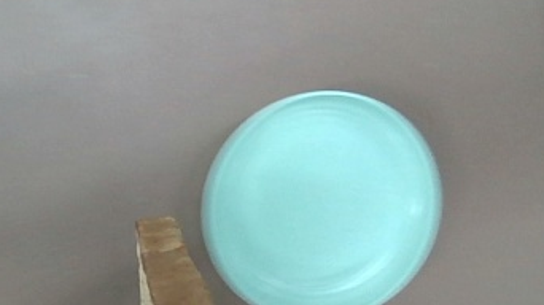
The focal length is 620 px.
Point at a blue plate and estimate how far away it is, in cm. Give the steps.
Position in the image: (322, 191)
Edges: (202, 206), (439, 206)
Size in the image = 439 − 202 = 237 px
Actual size ≈ 20.5 cm
Depth = focal length × actual size / size in the image = 620 × 20.5 / 237 = 53.6 cm
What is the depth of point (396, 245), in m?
0.549
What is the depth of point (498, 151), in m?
0.555
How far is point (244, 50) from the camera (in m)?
0.507
